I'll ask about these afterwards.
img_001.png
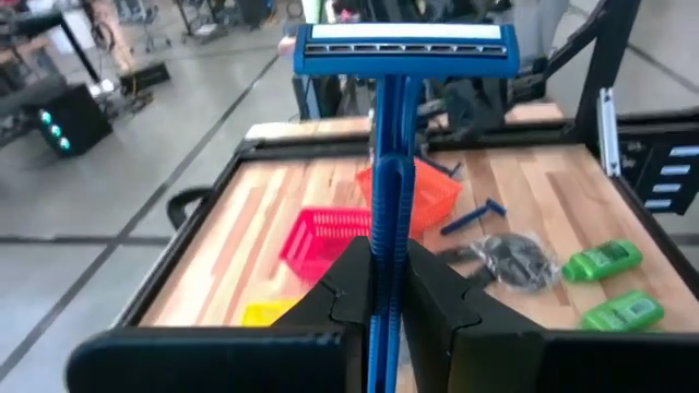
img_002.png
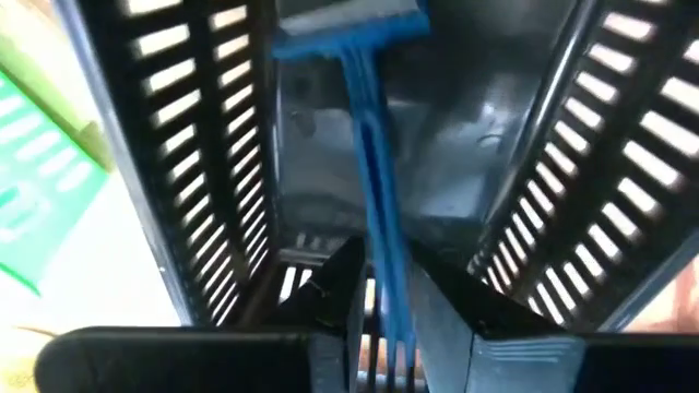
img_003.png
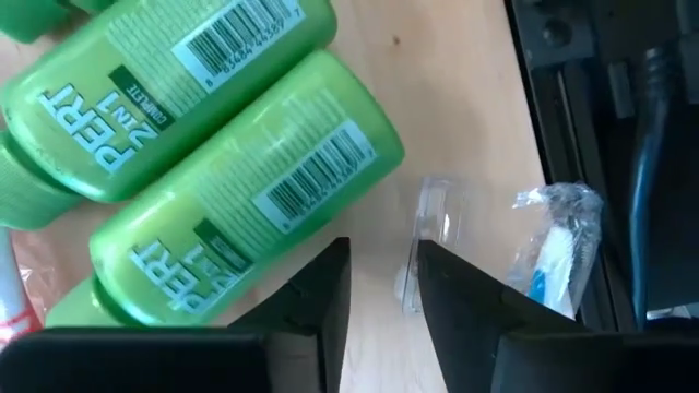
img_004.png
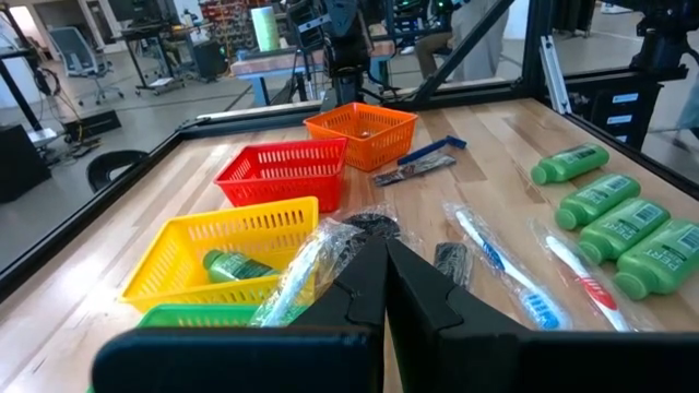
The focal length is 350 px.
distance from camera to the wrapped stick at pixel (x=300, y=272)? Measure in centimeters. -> Approximately 23 centimetres.
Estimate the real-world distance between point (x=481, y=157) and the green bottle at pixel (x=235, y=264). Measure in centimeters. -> Approximately 37 centimetres.
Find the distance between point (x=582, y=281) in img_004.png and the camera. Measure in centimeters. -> Approximately 29 centimetres.
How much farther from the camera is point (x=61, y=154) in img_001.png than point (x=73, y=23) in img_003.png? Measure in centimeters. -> 296 centimetres.
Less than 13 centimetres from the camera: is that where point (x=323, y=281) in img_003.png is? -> Yes.
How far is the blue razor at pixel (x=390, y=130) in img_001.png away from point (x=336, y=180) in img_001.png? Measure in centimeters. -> Approximately 65 centimetres.
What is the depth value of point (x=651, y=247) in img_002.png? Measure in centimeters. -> Approximately 7 centimetres.
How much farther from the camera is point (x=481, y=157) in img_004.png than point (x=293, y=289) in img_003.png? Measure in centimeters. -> 44 centimetres.
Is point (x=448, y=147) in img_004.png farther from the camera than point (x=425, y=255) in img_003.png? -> Yes.
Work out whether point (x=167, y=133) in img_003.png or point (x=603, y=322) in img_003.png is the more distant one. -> Point (x=603, y=322) in img_003.png.
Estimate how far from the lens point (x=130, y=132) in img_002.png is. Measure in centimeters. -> Approximately 7 centimetres.
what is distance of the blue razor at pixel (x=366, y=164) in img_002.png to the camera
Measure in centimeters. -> Approximately 11 centimetres.
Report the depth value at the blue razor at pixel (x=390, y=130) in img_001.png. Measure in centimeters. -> Approximately 8 centimetres.
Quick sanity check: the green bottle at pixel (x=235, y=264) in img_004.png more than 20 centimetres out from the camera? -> Yes.
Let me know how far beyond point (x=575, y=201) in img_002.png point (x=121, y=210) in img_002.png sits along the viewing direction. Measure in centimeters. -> Approximately 6 centimetres.
